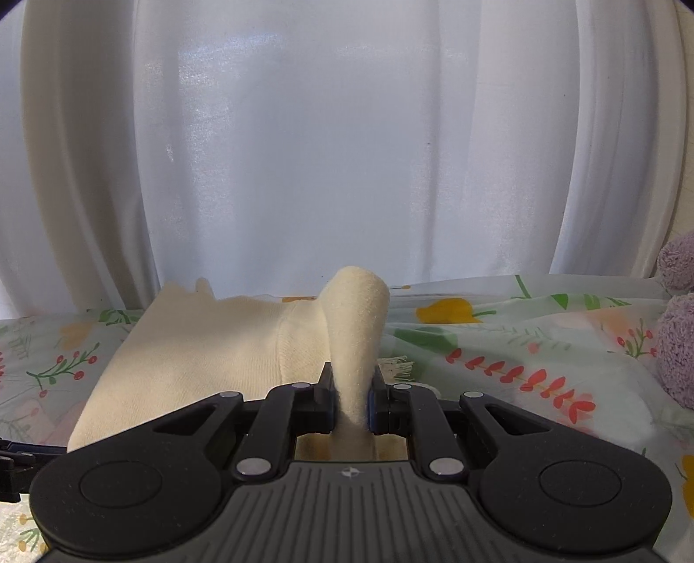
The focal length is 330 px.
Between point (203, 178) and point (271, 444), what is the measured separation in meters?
0.32

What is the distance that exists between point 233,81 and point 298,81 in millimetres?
65

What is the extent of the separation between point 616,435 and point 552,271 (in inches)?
11.02

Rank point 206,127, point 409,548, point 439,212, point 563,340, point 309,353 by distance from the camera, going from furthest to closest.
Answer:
point 439,212, point 206,127, point 563,340, point 309,353, point 409,548

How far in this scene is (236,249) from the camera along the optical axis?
36.8 centimetres

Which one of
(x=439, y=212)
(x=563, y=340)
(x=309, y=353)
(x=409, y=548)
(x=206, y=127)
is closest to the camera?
(x=409, y=548)

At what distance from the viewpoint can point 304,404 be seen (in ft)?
0.30

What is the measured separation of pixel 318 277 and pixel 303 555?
1.215 ft

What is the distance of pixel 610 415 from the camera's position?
0.17 meters

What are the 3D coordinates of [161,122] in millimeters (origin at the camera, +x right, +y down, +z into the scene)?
(-193, -168, 273)

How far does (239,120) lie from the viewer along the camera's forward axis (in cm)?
28.9

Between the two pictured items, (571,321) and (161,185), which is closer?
(571,321)

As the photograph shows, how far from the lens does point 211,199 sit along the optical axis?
0.33 m

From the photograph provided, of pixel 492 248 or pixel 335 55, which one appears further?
pixel 492 248

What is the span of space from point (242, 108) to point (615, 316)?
44.9cm

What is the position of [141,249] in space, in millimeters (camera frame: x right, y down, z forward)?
(-252, -42, 345)

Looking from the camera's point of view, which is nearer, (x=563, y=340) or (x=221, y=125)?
(x=563, y=340)

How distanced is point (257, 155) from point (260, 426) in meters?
0.30

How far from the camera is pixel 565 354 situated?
0.23m

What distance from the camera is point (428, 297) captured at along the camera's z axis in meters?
0.37

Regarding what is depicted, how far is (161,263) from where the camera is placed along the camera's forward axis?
35.6 centimetres

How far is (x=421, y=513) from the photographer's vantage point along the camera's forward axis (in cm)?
4.3

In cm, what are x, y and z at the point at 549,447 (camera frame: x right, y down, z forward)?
(4.3, 3.5, 5.4)
